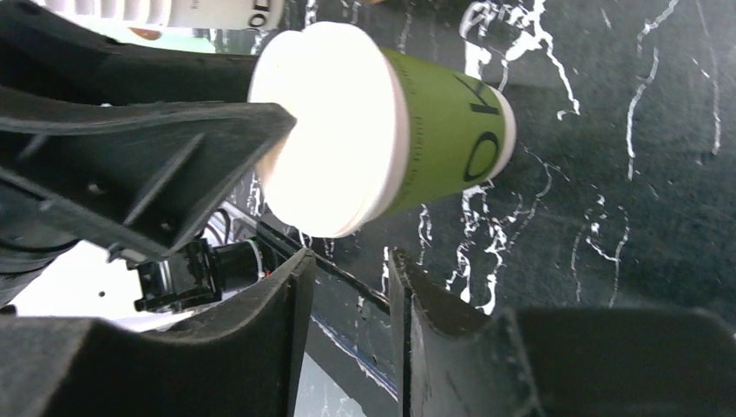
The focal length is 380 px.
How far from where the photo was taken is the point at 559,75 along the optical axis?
0.186 meters

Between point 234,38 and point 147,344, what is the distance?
0.537 meters

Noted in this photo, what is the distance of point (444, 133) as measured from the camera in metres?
0.156

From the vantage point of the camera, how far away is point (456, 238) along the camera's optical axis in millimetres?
251

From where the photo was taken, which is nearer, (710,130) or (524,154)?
(710,130)

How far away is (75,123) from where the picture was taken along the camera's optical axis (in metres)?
0.128

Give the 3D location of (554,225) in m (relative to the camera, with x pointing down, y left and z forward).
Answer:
(0.007, -0.098, 0.198)

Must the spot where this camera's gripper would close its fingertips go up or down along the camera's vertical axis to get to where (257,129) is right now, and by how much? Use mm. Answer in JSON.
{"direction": "up", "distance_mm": 51}

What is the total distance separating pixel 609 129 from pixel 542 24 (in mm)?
63

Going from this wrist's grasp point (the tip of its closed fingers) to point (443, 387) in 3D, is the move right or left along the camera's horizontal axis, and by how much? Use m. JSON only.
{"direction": "right", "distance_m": 0.020}

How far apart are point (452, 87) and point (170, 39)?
532mm

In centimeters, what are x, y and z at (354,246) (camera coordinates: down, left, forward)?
(3.1, 1.3, 34.4)

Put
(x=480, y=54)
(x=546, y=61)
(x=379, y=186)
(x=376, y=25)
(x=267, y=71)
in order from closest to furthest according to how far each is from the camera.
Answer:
(x=379, y=186)
(x=267, y=71)
(x=546, y=61)
(x=480, y=54)
(x=376, y=25)

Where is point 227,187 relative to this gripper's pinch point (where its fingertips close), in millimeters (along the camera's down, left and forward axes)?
(-29, 54, 16)

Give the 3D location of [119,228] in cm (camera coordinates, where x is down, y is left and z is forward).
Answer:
(0.6, 10.1, 15.1)

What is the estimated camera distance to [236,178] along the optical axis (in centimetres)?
16.4

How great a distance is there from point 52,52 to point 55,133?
0.208 feet

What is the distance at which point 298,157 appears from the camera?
0.519 feet

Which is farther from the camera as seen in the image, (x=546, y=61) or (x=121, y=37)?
(x=121, y=37)

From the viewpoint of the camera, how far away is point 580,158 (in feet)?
0.602

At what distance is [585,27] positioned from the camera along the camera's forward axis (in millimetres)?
174

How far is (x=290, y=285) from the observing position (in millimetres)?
109

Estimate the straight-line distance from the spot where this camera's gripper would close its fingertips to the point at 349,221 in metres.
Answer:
0.015

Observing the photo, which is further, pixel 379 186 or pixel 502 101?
pixel 502 101

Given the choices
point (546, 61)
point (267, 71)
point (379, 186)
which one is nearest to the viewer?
point (379, 186)

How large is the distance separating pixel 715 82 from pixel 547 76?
2.62 inches

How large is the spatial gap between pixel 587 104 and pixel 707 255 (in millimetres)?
81
